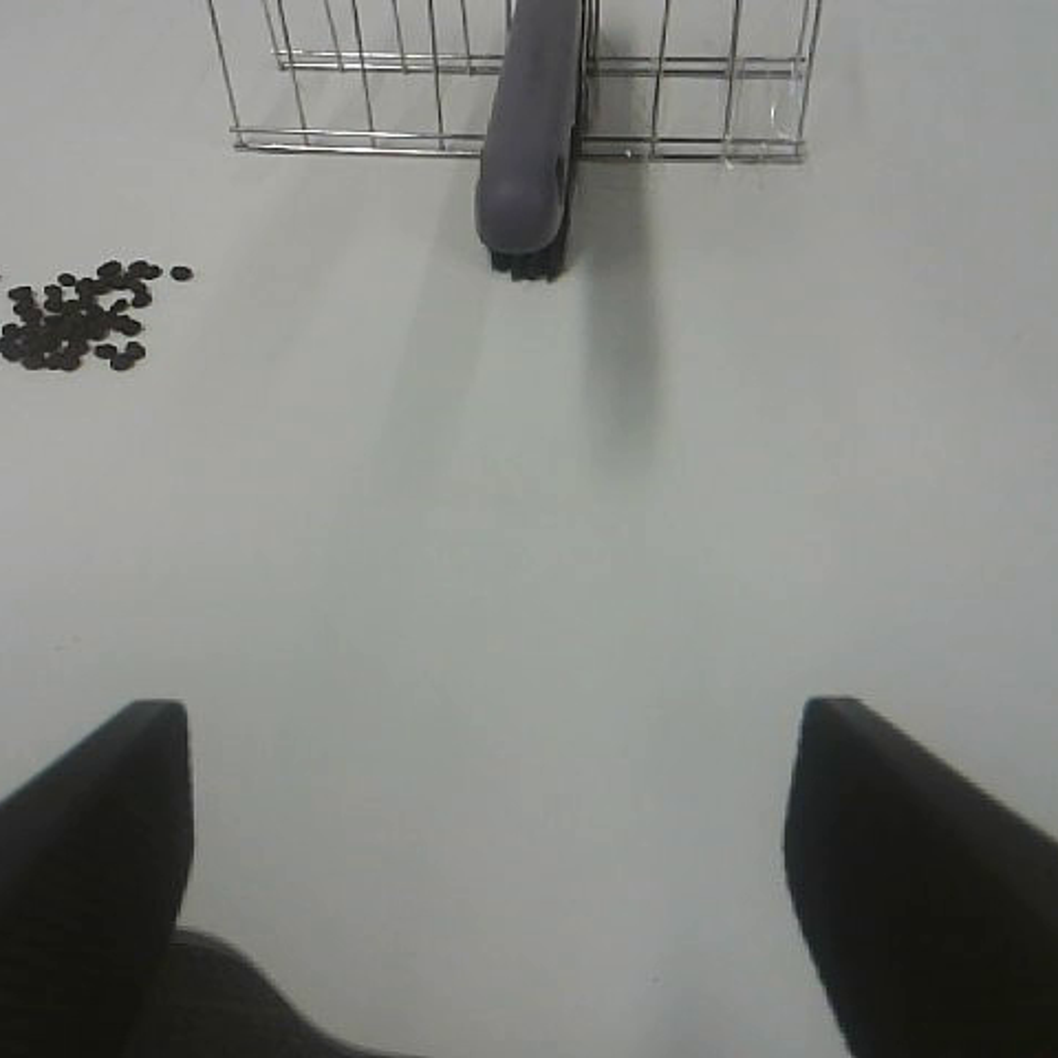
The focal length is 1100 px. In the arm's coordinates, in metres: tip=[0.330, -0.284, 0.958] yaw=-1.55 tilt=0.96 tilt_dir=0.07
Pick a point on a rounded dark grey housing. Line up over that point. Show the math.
Rounded dark grey housing: pixel (236, 1010)
Spot straight below the gripper: below the picture
Offset right in the picture ≈ -0.084 m
Offset up in the picture ≈ 0.017 m
Picture right, in the arm's axes = (cos(yaw), sin(yaw)) = (cos(-1.55), sin(-1.55)) = (0.021, -1.000)
Picture up, in the arm's axes = (-sin(yaw), cos(yaw)) = (1.000, 0.021)
Move = offset right · picture right + offset up · picture up = -0.084 · (0.021, -1.000) + 0.017 · (1.000, 0.021) = (0.015, 0.084) m
Goal = tip + move = (0.330, -0.284) + (0.015, 0.084) = (0.345, -0.200) m
Distance to move = √(0.015² + 0.084²) = 0.085 m
Lined up already (within 0.02 m)? 0.085 ≥ 0.02, so no
